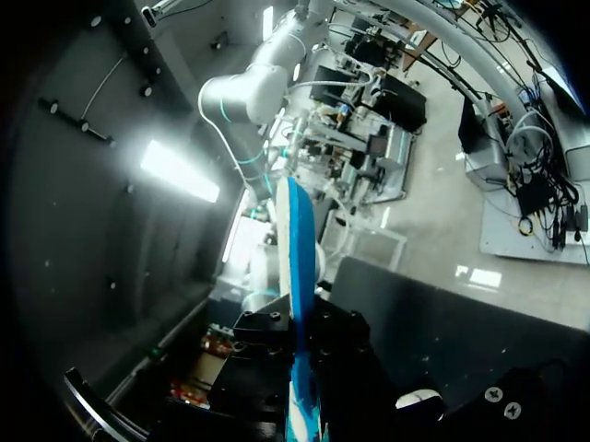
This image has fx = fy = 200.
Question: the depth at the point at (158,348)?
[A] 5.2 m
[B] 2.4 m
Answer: B

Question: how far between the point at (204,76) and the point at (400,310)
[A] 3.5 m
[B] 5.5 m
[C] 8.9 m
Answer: A

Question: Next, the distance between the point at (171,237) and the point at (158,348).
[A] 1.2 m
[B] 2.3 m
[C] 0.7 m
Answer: B

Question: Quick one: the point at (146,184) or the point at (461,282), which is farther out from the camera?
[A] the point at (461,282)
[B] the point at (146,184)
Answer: B

